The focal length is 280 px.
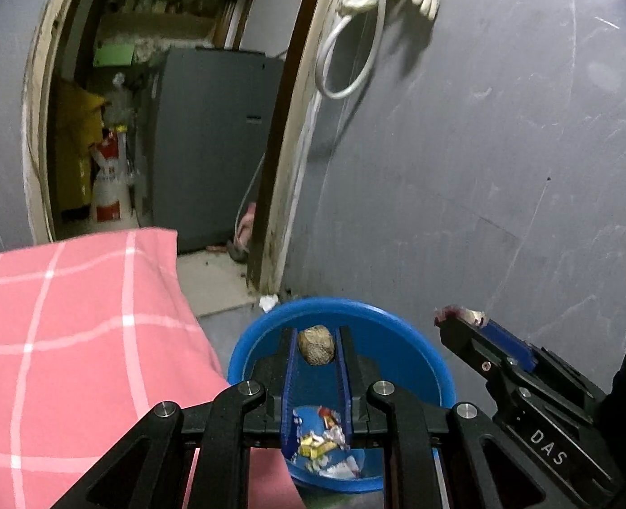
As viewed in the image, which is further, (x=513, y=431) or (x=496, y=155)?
(x=496, y=155)

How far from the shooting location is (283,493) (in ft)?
0.389

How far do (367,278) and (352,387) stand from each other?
2.395ft

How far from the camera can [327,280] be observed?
0.933m

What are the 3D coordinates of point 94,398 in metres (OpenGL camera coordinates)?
(-0.136, -0.088, -0.112)

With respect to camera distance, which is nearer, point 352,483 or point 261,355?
point 352,483

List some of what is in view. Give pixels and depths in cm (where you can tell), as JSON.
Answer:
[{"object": "grey fridge", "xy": [203, 140], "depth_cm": 91.0}, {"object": "blue bucket", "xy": [419, 347], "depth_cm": 34.5}, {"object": "pink checked cloth", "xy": [64, 321]}, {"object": "small brown crumpled ball", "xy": [317, 344], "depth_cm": 11.5}, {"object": "grey wall", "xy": [491, 163], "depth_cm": 46.5}]

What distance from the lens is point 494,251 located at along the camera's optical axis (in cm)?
49.0

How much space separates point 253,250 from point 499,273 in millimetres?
805

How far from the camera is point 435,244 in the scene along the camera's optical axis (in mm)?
604

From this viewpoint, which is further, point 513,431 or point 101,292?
point 101,292

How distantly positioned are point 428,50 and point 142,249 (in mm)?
729

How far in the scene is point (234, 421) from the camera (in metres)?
0.061

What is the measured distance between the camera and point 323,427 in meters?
0.458

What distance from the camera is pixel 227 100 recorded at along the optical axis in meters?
0.883

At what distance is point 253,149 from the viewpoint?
3.520ft

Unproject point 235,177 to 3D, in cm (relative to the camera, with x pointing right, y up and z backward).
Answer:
(-32.1, 31.8, -108.4)

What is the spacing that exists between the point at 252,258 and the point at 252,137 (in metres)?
0.496
